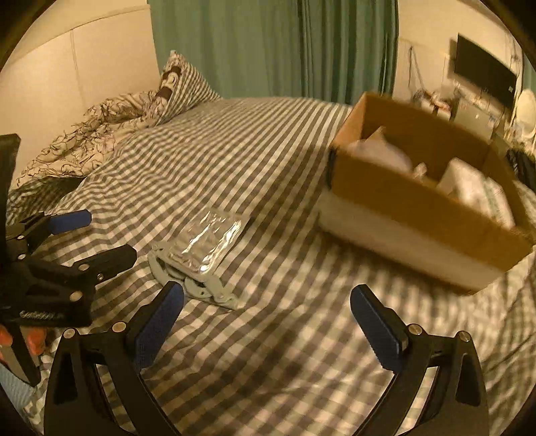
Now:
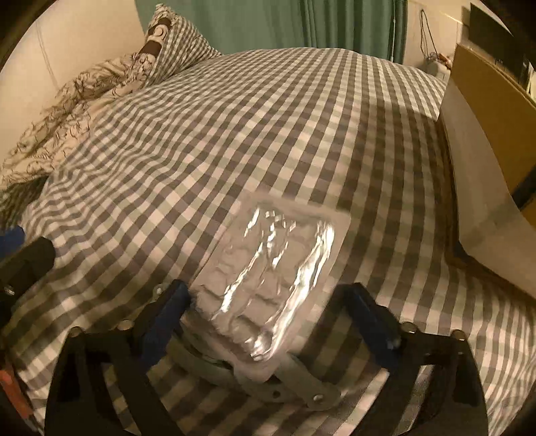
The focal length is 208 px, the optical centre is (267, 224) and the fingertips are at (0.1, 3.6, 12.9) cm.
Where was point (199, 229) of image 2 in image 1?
[183, 216]
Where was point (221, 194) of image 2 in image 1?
[198, 201]
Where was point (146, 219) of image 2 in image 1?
[156, 209]
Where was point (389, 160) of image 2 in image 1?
[298, 184]
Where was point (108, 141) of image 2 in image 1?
[132, 162]
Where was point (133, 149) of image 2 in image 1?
[149, 171]
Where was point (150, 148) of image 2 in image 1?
[161, 172]
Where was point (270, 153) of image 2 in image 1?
[227, 181]
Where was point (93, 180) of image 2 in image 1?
[122, 186]
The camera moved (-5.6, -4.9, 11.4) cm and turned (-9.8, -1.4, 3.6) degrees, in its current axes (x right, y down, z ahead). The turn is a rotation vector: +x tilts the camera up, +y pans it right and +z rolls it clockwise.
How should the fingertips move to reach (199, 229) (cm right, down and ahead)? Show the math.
Same point in image 1: (183, 216)
Lens distortion: small
Without the rotation = (183, 216) rotated by (9.8, 1.4, -3.6) degrees = (186, 185)
Disparity in y = 185 - 229 = -44 px
Pixels from centre = 185 - 224 = -39 px
Depth = (focal length * move down - pixels from centre * move ahead) / disparity = (208 * (-4.9) - (-39) * 11.4) / (-44) = (-1019.2 - (-444.6)) / (-44) = -574.6 / (-44) = 13.1 cm
Right of the camera = (x - centre x) * depth / focal length = (199 - 267) * 13.1 / 208 = -4.3 cm
Down from the camera = (y - centre y) * depth / focal length = (229 - 224) * 13.1 / 208 = 0.3 cm
Offset = (right, down, depth) - fingertips = (-4.3, 0.3, 13.1) - (0.1, 3.6, 12.9) = (-4.4, -3.3, 0.2) cm
If I closed now, would that point be between the fingertips? no
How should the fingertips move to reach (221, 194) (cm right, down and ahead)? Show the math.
Same point in image 1: (198, 201)
Lens distortion: small
Without the rotation = (198, 201) rotated by (9.8, 1.4, -3.6) degrees = (199, 169)
Disparity in y = 169 - 194 = -25 px
Pixels from centre = 169 - 224 = -55 px
Depth = (focal length * move down - pixels from centre * move ahead) / disparity = (208 * (-4.9) - (-55) * 11.4) / (-25) = (-1019.2 - (-627)) / (-25) = -392.2 / (-25) = 15.7 cm
Right of the camera = (x - centre x) * depth / focal length = (221 - 267) * 15.7 / 208 = -3.5 cm
Down from the camera = (y - centre y) * depth / focal length = (194 - 224) * 15.7 / 208 = -2.3 cm
Offset = (right, down, depth) - fingertips = (-3.5, -2.3, 15.7) - (0.1, 3.6, 12.9) = (-3.6, -5.9, 2.8) cm
If I closed now, would that point be between the fingertips? no
